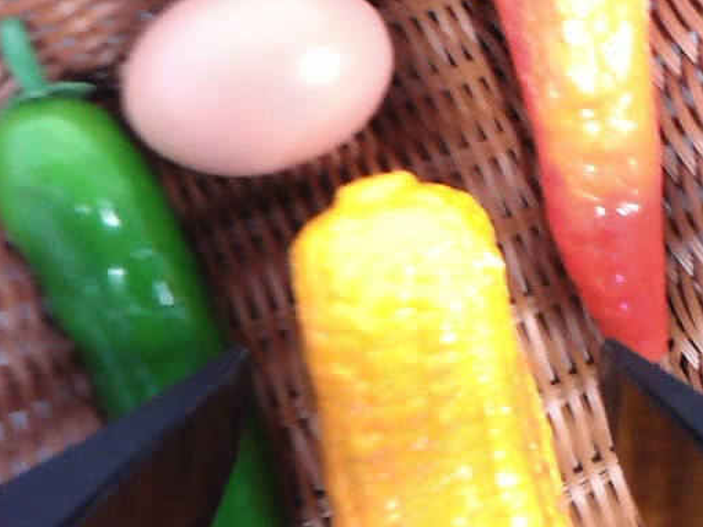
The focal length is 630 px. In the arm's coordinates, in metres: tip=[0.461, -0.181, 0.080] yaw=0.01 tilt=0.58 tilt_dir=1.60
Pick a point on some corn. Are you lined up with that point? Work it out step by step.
Corn: pixel (417, 360)
Going straight down, the gripper lands at: (432, 359)
Offset right in the image ≈ -0.003 m
Offset up in the image ≈ 0.000 m
Image right, in the arm's axes = (cos(yaw), sin(yaw)) = (cos(0.01), sin(0.01)) = (1.000, 0.010)
Image up, in the arm's axes = (-sin(yaw), cos(yaw)) = (-0.010, 1.000)
Move = offset right × image right + offset up × image up = -0.003 × (1.000, 0.010) + 0.000 × (-0.010, 1.000) = (-0.003, 0.000) m
New position = tip + move = (0.461, -0.181) + (-0.003, 0.000) = (0.458, -0.181) m
Distance to move = √((-0.003)² + 0.000²) = 0.003 m
Lined up (within 0.02 m)? 0.003 < 0.02, so yes
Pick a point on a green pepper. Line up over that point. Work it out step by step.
Green pepper: pixel (93, 236)
Going straight down, the gripper lands at: (432, 359)
Offset right in the image ≈ -0.072 m
Offset up in the image ≈ 0.026 m
Image right, in the arm's axes = (cos(yaw), sin(yaw)) = (cos(0.01), sin(0.01)) = (1.000, 0.010)
Image up, in the arm's axes = (-sin(yaw), cos(yaw)) = (-0.010, 1.000)
Move = offset right × image right + offset up × image up = -0.072 × (1.000, 0.010) + 0.026 × (-0.010, 1.000) = (-0.072, 0.025) m
New position = tip + move = (0.461, -0.181) + (-0.072, 0.025) = (0.389, -0.156) m
Distance to move = √((-0.072)² + 0.025²) = 0.076 m
Lined up to begin with (within 0.02 m)? 0.076 ≥ 0.02, so no
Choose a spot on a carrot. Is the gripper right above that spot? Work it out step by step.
Carrot: pixel (583, 98)
Going straight down, the gripper lands at: (432, 359)
Offset right in the image ≈ 0.032 m
Offset up in the image ≈ 0.053 m
Image right, in the arm's axes = (cos(yaw), sin(yaw)) = (cos(0.01), sin(0.01)) = (1.000, 0.010)
Image up, in the arm's axes = (-sin(yaw), cos(yaw)) = (-0.010, 1.000)
Move = offset right × image right + offset up × image up = 0.032 × (1.000, 0.010) + 0.053 × (-0.010, 1.000) = (0.031, 0.053) m
New position = tip + move = (0.461, -0.181) + (0.031, 0.053) = (0.492, -0.128) m
Distance to move = √(0.031² + 0.053²) = 0.061 m
Lined up (within 0.02 m)? 0.061 ≥ 0.02, so no
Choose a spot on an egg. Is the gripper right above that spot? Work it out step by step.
Egg: pixel (258, 71)
Going straight down, the gripper lands at: (432, 359)
Offset right in the image ≈ -0.035 m
Offset up in the image ≈ 0.059 m
Image right, in the arm's axes = (cos(yaw), sin(yaw)) = (cos(0.01), sin(0.01)) = (1.000, 0.010)
Image up, in the arm's axes = (-sin(yaw), cos(yaw)) = (-0.010, 1.000)
Move = offset right × image right + offset up × image up = -0.035 × (1.000, 0.010) + 0.059 × (-0.010, 1.000) = (-0.036, 0.059) m
New position = tip + move = (0.461, -0.181) + (-0.036, 0.059) = (0.425, -0.122) m
Distance to move = √((-0.036)² + 0.059²) = 0.069 m
Lined up (within 0.02 m)? 0.069 ≥ 0.02, so no
